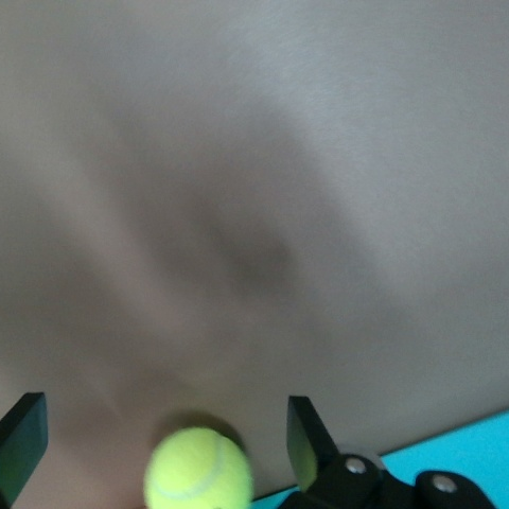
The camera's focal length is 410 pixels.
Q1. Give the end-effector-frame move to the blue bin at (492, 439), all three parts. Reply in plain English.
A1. Approximately 19.6 cm to the right, 6.5 cm down and 8.1 cm forward.

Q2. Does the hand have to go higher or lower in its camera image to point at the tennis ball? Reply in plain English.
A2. The gripper should go down.

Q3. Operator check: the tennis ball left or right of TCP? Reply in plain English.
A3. Right, no doubt.

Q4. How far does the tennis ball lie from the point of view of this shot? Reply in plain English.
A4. It's 24.4 cm away.

